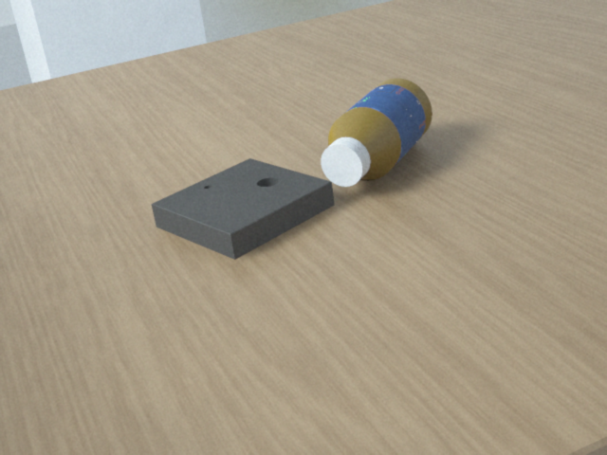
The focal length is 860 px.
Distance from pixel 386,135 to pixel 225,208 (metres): 0.119
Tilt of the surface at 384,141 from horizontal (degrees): 72
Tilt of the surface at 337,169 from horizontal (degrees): 90
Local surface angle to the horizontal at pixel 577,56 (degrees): 0
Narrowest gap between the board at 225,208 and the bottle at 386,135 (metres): 0.005
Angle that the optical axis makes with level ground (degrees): 26
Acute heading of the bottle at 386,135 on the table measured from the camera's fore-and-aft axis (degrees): 30
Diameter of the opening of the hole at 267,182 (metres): 0.015
